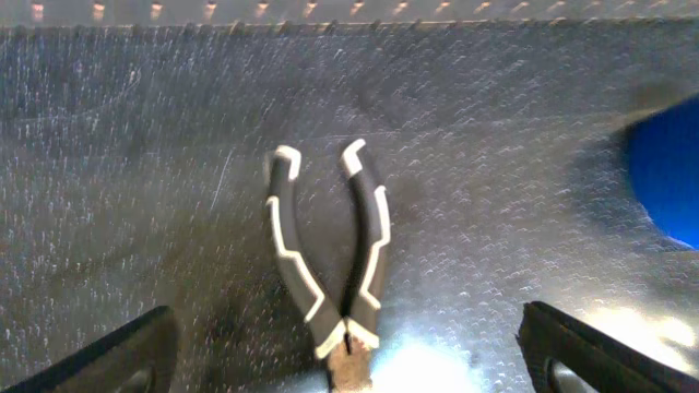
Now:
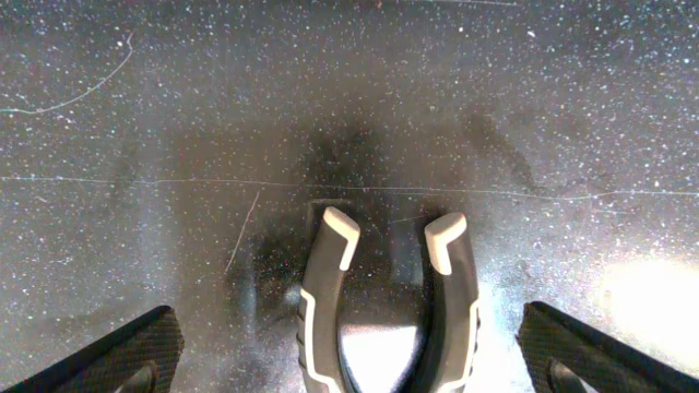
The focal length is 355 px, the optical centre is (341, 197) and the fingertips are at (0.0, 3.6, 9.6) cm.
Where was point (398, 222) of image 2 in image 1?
[325, 158]
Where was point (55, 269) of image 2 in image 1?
[78, 224]
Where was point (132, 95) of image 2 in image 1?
[141, 101]
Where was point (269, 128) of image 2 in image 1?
[234, 111]
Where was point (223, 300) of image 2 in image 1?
[211, 228]
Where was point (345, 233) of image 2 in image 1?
[289, 153]
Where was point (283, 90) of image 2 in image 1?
[241, 89]
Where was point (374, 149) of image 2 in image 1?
[302, 117]
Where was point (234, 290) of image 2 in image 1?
[219, 220]
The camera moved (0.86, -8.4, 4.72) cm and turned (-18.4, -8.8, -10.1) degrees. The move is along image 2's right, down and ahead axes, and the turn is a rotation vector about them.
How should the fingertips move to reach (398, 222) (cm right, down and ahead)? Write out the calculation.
Match in image 1: (325, 158)
Lens distortion: small
Without the rotation = (325, 158) rotated by (18.4, 8.8, 10.1) degrees = (400, 36)
Disparity in y = 36 − 222 = -186 px
Pixels from centre = 36 − 197 = -161 px
Depth = (focal length × move down − pixels from centre × move ahead) ÷ disparity = (355 × (-8.4) − (-161) × 4.72) ÷ (-186) = (-2982 − (-759.92)) ÷ (-186) = -2222.08 ÷ (-186) = 11.9 cm
Right of the camera = (x − centre x) × depth ÷ focal length = (398 − 341) × 11.9 ÷ 355 = 1.9 cm
Down from the camera = (y − centre y) × depth ÷ focal length = (222 − 197) × 11.9 ÷ 355 = 0.8 cm
Offset = (right, down, depth) − fingertips = (1.9, 0.8, 11.9) − (0.0, 3.6, 9.6) = (1.9, -2.8, 2.3) cm
Between the fingers? no
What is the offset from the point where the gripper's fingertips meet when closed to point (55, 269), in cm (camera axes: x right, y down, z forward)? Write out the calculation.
Match in image 1: (78, 224)
Lens distortion: small
Without the rotation = (78, 224) rotated by (18.4, 8.8, 10.1) degrees = (154, 71)
Disparity in y = 71 − 269 = -198 px
Pixels from centre = 71 − 197 = -126 px
Depth = (focal length × move down − pixels from centre × move ahead) ÷ disparity = (355 × (-8.4) − (-126) × 4.72) ÷ (-198) = (-2982 − (-594.72)) ÷ (-198) = -2387.28 ÷ (-198) = 12.1 cm
Right of the camera = (x − centre x) × depth ÷ focal length = (55 − 341) × 12.1 ÷ 355 = -9.7 cm
Down from the camera = (y − centre y) × depth ÷ focal length = (269 − 197) × 12.1 ÷ 355 = 2.5 cm
Offset = (right, down, depth) − fingertips = (-9.7, 2.5, 12.1) − (0.0, 3.6, 9.6) = (-9.7, -1.1, 2.5) cm
Between the fingers? no
